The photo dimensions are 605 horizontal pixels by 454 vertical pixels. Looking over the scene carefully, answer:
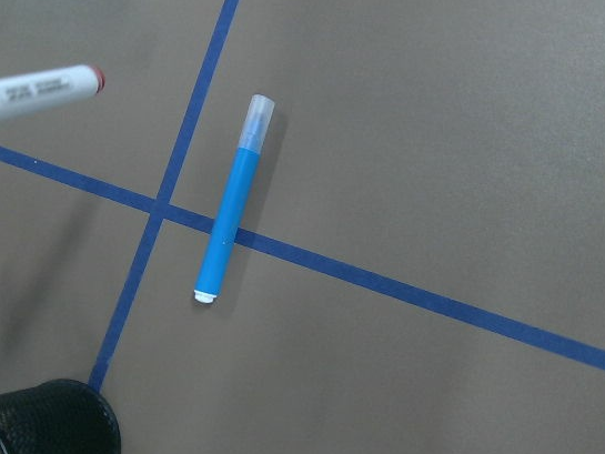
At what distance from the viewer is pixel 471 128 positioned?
12.13 inches

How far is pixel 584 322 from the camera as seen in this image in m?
0.283

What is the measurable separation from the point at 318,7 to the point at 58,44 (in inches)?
7.52

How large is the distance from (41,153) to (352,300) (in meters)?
0.240

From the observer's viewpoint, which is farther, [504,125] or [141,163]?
[141,163]

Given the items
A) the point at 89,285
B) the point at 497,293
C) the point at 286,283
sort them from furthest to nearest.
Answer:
the point at 89,285 > the point at 286,283 > the point at 497,293

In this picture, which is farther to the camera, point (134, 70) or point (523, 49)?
point (134, 70)

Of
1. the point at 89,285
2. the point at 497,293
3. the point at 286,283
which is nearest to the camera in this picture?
the point at 497,293

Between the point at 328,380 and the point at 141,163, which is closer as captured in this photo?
the point at 328,380

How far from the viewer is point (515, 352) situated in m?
0.287

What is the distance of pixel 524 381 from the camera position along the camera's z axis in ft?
0.932

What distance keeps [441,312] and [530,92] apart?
13.9cm

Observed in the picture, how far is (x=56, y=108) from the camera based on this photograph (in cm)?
35.9

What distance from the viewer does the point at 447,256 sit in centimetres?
30.0

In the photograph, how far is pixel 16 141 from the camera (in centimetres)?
36.1

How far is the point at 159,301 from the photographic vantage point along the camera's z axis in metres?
0.326

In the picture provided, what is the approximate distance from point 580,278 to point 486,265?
49 millimetres

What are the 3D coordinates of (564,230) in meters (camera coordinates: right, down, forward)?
(0.146, 0.002, 0.291)

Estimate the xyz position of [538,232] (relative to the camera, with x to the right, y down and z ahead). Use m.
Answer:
(0.133, 0.003, 0.293)

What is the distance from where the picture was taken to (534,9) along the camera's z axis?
31.2 cm

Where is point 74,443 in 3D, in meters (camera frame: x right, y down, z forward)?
(-0.127, 0.121, 0.281)

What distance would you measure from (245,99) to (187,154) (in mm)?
53

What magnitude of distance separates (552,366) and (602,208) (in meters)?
0.092
